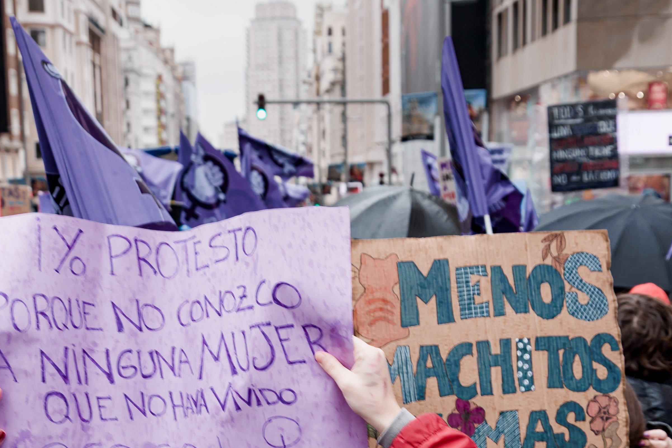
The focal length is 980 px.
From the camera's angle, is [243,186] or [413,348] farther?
[243,186]

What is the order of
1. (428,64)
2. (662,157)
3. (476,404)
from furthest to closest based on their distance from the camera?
(428,64), (662,157), (476,404)

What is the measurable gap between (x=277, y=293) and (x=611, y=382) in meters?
0.91

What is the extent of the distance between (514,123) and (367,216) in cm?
4097

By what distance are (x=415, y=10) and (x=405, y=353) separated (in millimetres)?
68327

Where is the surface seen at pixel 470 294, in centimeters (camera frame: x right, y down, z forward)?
(31, 17, 235)

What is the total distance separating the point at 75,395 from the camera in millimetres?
1987

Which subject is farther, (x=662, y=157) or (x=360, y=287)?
(x=662, y=157)

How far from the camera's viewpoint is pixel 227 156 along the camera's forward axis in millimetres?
9905

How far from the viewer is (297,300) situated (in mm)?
1977

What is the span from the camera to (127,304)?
6.75 ft

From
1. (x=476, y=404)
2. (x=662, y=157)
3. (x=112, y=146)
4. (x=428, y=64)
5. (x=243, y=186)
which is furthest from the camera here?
(x=428, y=64)

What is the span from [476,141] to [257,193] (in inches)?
189

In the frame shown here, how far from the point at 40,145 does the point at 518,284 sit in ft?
4.30

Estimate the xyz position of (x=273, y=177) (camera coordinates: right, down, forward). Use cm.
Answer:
(-74, -52, 1151)

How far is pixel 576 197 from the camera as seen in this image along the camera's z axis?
29.3 metres

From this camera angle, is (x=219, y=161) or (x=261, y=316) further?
(x=219, y=161)

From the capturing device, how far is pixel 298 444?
77.4 inches

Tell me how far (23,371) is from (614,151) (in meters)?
14.6

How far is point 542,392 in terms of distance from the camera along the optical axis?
7.75 ft

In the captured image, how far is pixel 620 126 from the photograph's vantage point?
95.0 feet

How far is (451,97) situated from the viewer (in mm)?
5749

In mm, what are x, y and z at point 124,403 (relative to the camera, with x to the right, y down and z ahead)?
(-445, 377, 2012)
